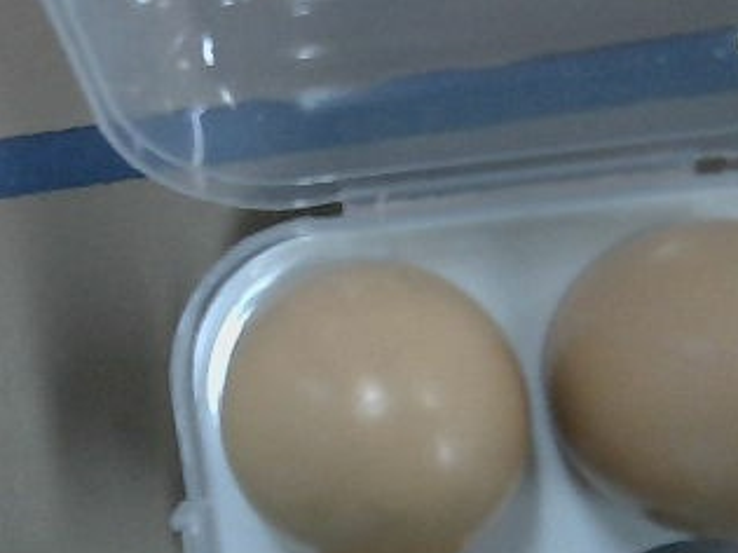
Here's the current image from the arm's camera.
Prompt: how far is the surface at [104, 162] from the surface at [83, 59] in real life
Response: 0.017 m

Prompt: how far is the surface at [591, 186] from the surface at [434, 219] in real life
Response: 0.022 m

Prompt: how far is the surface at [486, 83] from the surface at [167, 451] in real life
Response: 0.084 m

